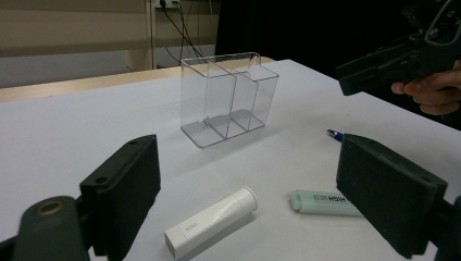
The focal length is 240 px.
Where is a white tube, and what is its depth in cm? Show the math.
Position in the image: (211, 221)
Endpoints: (169, 247), (255, 198)
Size in pixels = sqrt((255 - 169)^2 + (247 - 198)^2) = 99 px
Real size ≈ 8.8 cm
Distance from the camera = focal length * real size / size in pixels = 240 * 8.8 / 99 = 21.3 cm
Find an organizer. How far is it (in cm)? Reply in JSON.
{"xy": [228, 98], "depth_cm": 29.4}
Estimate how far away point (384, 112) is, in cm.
48.9
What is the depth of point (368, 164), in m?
0.08
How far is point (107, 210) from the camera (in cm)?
6.2
